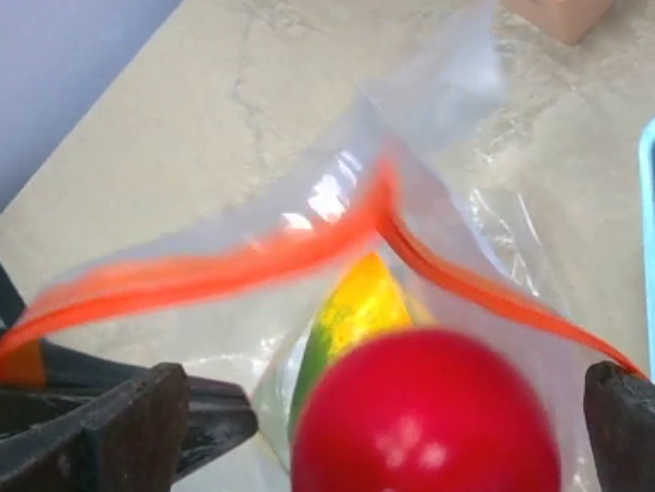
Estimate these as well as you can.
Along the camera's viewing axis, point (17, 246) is 56 cm out.
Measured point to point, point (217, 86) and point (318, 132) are 10 cm apart.
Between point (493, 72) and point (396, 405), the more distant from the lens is point (493, 72).
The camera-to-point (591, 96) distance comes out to 38 cm.
